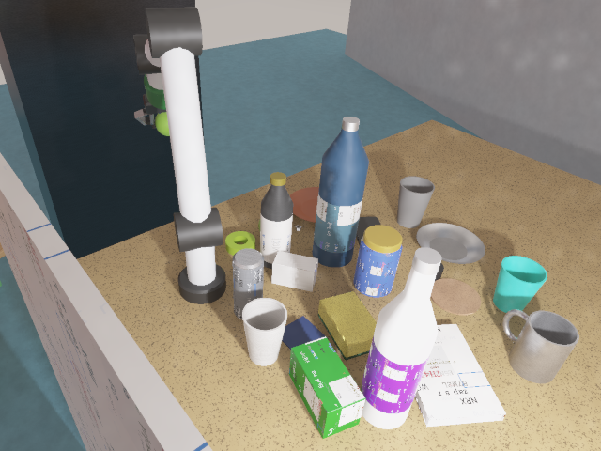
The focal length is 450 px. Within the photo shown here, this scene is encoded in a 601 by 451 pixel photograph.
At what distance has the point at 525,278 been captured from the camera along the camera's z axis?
2.920 ft

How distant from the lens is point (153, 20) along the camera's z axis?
2.093 ft

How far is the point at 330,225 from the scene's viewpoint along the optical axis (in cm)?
89.5

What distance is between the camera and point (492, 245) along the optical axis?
1055 mm

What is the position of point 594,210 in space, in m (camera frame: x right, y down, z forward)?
(0.761, -0.037, 1.208)

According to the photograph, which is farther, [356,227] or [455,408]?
[356,227]

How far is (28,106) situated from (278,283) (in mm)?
1308

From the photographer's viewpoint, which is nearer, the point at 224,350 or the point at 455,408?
the point at 455,408

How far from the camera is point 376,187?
1235 mm

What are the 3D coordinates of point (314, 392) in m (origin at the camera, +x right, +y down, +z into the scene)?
(0.019, 0.237, 0.640)

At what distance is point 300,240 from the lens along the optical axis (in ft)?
3.357

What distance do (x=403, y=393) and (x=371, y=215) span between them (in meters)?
0.565

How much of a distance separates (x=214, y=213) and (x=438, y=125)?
1097 millimetres

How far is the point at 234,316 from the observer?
0.824m

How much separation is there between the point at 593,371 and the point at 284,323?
1.760 feet

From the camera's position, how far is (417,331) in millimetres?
557

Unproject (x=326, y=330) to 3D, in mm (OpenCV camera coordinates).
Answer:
(46, 189, 814)

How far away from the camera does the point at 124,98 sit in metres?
1.836

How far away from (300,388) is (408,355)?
0.200 metres

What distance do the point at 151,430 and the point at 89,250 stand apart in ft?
6.667
